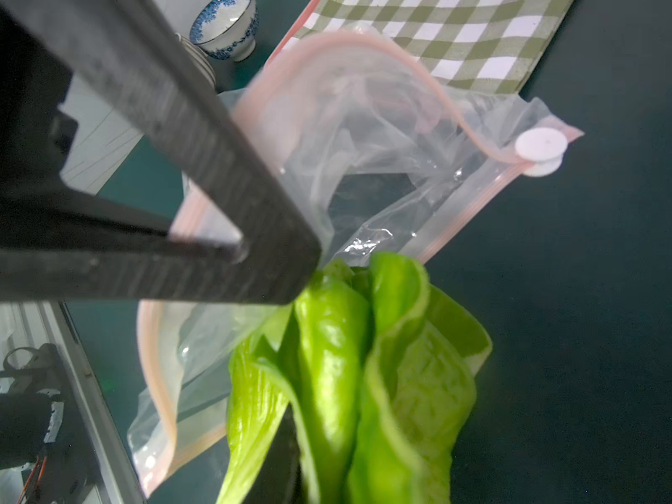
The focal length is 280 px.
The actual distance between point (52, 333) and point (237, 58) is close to 46.1 cm.
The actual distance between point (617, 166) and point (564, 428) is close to 17.5 cm.
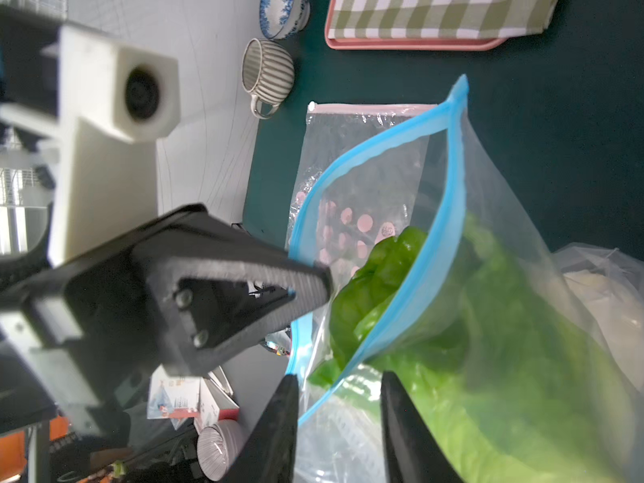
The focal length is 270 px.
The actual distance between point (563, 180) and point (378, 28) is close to 29.8 cm.
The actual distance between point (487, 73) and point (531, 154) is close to 9.9 cm.
